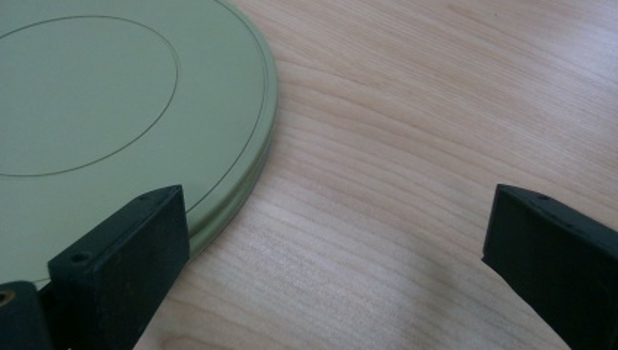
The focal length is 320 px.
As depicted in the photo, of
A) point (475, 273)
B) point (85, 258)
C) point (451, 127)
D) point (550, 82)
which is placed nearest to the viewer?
point (85, 258)

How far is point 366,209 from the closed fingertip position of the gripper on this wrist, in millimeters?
18

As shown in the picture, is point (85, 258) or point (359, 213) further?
point (359, 213)

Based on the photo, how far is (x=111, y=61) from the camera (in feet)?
0.393

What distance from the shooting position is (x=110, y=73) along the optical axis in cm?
11.6

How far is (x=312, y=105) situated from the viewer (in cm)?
14.5

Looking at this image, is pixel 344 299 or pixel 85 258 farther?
pixel 344 299

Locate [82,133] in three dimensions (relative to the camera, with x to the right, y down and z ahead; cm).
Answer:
(-7.2, -1.3, 10.0)

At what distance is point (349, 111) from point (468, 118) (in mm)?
57

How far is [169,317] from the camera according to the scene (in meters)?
0.099

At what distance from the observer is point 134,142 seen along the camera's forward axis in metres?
0.100

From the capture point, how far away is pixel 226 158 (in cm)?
9.9

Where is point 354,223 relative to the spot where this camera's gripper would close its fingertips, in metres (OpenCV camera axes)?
(0.008, 0.012, 0.006)

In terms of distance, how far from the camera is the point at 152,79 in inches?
4.55

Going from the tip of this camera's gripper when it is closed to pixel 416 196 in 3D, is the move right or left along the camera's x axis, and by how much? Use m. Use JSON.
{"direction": "right", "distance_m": 0.034}

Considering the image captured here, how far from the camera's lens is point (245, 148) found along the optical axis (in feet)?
0.332

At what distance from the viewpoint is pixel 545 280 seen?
6.9cm

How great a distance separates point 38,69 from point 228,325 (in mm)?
114

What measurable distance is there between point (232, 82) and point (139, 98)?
3.3 centimetres

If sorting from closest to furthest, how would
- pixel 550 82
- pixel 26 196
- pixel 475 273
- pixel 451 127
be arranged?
1. pixel 26 196
2. pixel 475 273
3. pixel 451 127
4. pixel 550 82

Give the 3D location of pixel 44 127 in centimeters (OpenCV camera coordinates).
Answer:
(-8.4, -1.5, 10.0)

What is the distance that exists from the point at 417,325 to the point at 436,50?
0.139m

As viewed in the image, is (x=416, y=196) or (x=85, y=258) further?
(x=416, y=196)

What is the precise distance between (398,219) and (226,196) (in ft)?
0.213

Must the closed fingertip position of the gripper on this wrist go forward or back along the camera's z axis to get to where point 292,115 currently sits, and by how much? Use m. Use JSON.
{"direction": "forward", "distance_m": 0.029}

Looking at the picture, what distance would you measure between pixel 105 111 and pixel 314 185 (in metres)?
0.077

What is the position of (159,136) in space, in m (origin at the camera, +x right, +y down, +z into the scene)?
(-0.048, -0.012, 0.101)
